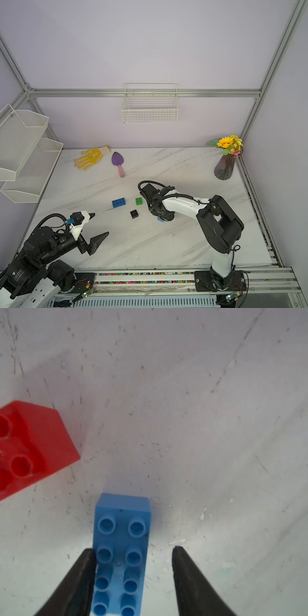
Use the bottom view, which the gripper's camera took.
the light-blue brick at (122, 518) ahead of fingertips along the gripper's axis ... 1.0 cm
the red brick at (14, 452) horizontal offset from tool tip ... 5.1 cm left
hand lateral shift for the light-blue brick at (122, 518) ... 0.6 cm left
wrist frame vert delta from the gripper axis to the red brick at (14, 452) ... 5.7 cm up
